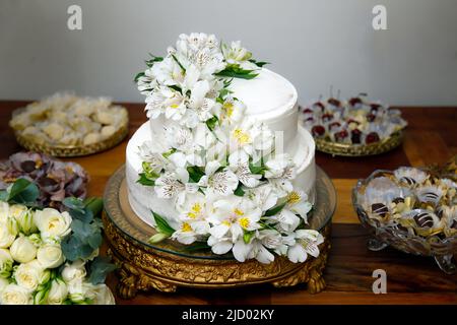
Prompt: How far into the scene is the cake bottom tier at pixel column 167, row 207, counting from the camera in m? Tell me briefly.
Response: The camera is 1.3 metres from the cake bottom tier at pixel column 167, row 207.

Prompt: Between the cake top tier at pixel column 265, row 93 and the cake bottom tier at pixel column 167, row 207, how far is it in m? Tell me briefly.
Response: About 0.2 metres, straight-line.

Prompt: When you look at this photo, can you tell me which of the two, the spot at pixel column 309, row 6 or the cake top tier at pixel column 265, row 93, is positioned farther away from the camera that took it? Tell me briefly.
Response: The spot at pixel column 309, row 6 is the more distant one.

